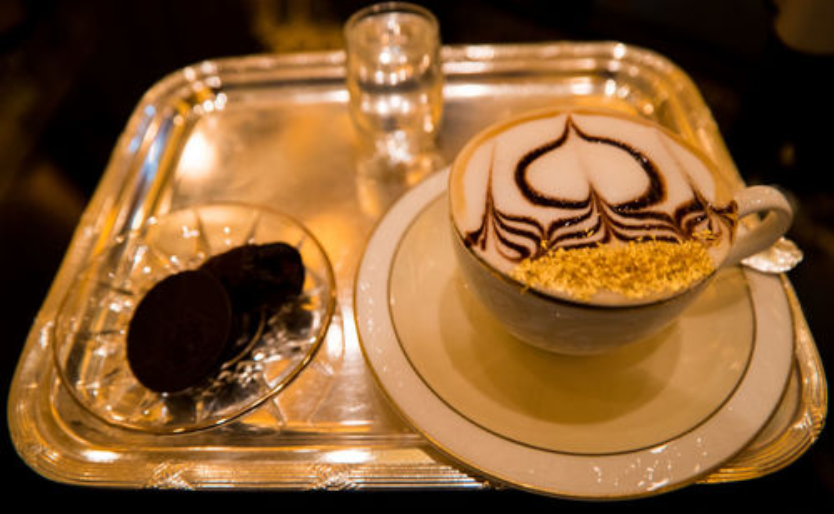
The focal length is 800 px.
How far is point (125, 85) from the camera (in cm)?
52.5
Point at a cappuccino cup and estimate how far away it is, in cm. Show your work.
Pixel: (596, 226)
Edge pixels: (452, 222), (786, 229)
Span in pixels = sqrt((786 - 452)^2 + (229 - 222)^2) = 334 px
Real span: about 10.6 cm
Depth = focal length * real span / span in pixels = 800 * 10.6 / 334 = 25.4 cm
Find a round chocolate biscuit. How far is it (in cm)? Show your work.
Pixel: (179, 331)
Edge pixels: (149, 388), (211, 274)
Span in pixels = sqrt((211 - 149)^2 + (388 - 274)^2) = 130 px
Real span: about 4.7 cm
Depth = focal length * real span / span in pixels = 800 * 4.7 / 130 = 28.9 cm
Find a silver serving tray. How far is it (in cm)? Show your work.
Pixel: (342, 209)
Edge pixels: (22, 356), (723, 156)
Span in pixels = sqrt((723 - 22)^2 + (356 - 156)^2) = 729 px
Real span: about 33.5 cm
Depth = focal length * real span / span in pixels = 800 * 33.5 / 729 = 36.8 cm
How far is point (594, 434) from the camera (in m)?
0.26
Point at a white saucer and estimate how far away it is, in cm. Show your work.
Pixel: (566, 396)
Edge pixels: (359, 326), (769, 416)
Span in pixels = sqrt((769 - 359)^2 + (416 - 326)^2) = 420 px
Real span: about 14.0 cm
Depth = focal length * real span / span in pixels = 800 * 14.0 / 420 = 26.7 cm
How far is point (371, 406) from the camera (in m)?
0.29
